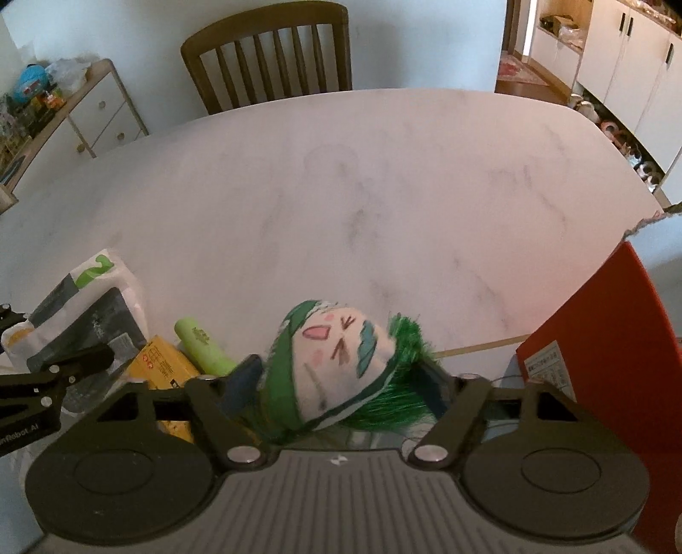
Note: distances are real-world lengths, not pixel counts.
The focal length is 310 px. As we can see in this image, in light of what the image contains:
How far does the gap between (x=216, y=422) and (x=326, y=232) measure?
0.498 feet

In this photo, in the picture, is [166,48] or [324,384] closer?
[324,384]

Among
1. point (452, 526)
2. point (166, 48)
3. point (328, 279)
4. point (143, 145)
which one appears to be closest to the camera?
point (452, 526)

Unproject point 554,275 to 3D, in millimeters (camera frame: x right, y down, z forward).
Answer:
(136, -7, 169)

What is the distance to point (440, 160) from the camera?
0.23m

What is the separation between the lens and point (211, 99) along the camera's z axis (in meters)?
0.72

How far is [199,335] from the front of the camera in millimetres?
161

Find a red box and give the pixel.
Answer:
(614, 341)

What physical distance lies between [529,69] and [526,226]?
8.465 ft

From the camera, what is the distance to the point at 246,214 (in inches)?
8.53

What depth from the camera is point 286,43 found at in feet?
2.14

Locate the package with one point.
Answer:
(90, 307)

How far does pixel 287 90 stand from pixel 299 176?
712 millimetres

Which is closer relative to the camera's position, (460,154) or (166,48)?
(460,154)

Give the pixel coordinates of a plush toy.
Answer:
[341,354]

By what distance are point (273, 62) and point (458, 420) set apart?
0.92m

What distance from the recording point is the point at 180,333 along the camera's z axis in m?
0.16

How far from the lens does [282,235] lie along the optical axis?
0.20 m

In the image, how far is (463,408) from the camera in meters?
0.07

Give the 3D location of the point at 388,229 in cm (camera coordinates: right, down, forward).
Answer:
(3.2, -3.6, 19.8)
